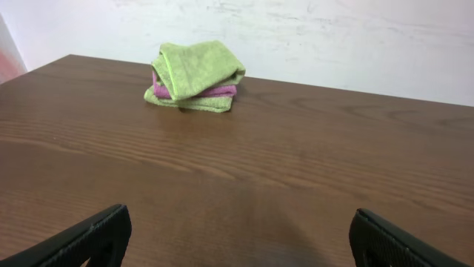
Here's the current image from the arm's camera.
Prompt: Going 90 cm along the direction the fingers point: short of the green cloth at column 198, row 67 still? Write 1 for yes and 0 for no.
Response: 0

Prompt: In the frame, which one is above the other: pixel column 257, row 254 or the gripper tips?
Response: the gripper tips

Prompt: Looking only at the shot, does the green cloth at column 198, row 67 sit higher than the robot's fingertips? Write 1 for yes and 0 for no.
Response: 1

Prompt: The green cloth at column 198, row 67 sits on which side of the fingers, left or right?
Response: left

